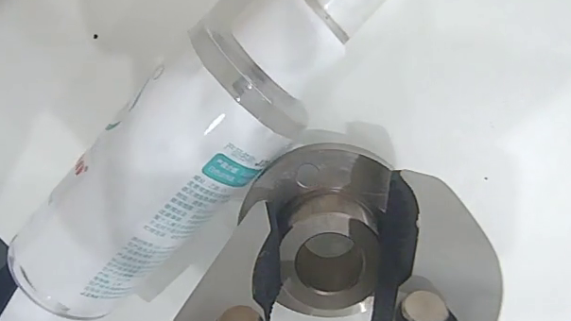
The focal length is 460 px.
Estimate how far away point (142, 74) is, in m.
0.15
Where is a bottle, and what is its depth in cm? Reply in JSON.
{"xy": [216, 113], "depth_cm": 11.9}
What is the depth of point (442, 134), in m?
0.14
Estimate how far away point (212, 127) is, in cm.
12.0
